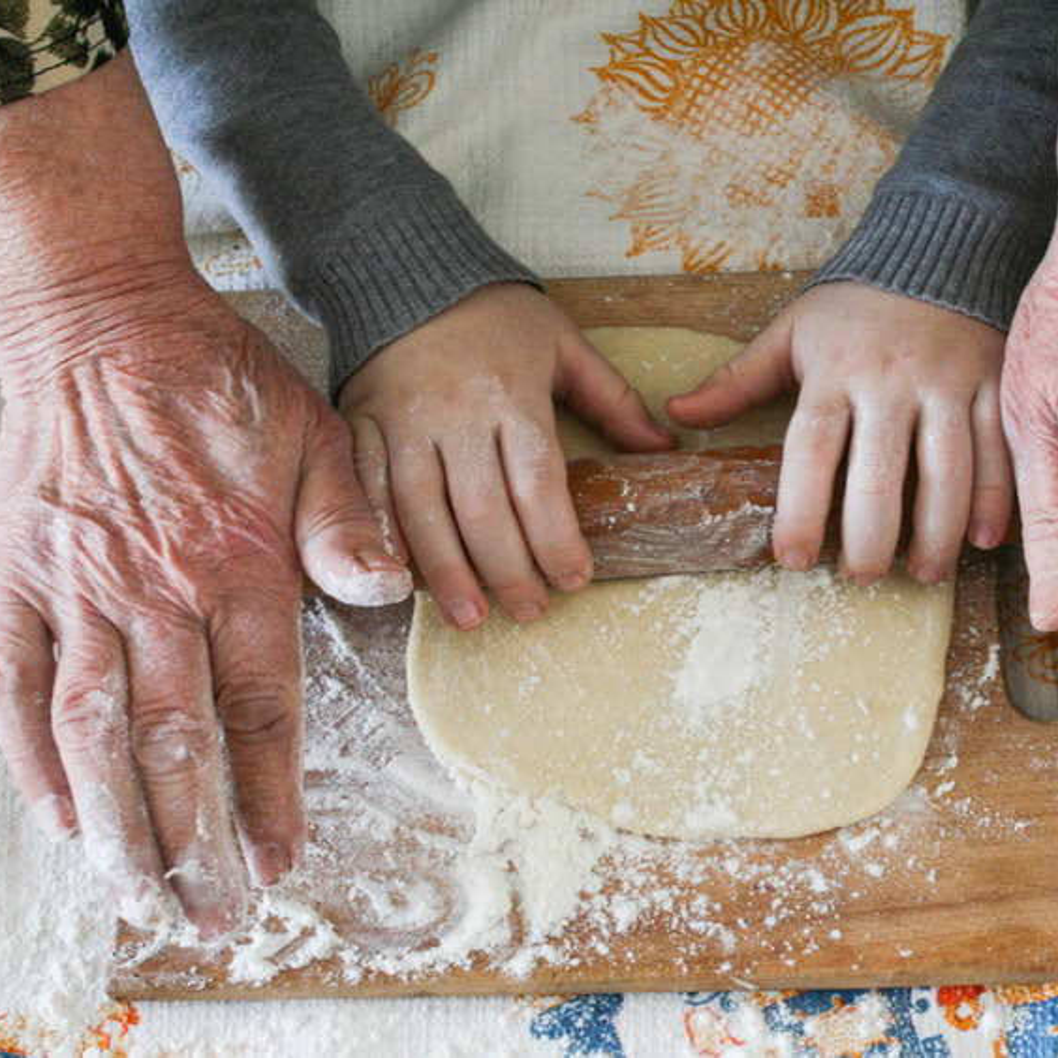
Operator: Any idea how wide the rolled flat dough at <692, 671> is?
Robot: About 0.16 m.
